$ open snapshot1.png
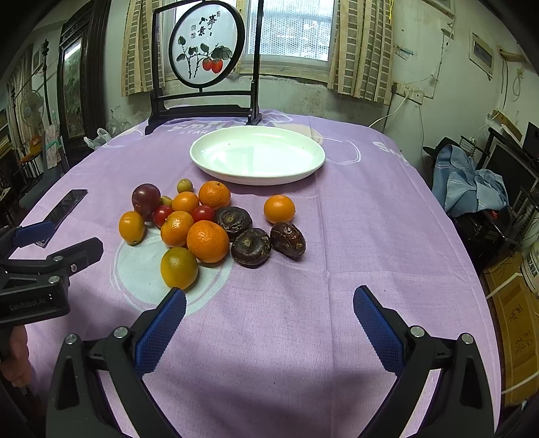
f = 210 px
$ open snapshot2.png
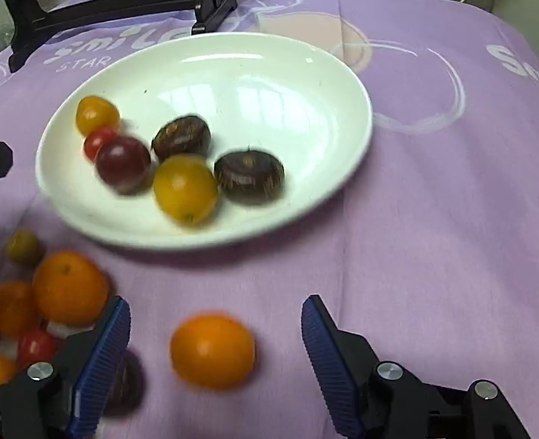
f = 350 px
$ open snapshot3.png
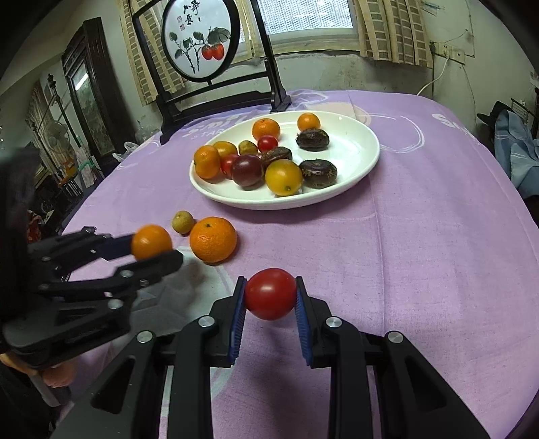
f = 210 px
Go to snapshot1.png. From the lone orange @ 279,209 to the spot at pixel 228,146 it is 26.1 centimetres.
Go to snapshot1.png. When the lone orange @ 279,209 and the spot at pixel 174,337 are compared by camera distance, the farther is the lone orange @ 279,209.
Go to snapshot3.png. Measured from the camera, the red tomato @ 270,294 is 10.3 centimetres away.
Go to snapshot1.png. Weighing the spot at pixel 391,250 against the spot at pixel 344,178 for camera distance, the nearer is the spot at pixel 391,250.
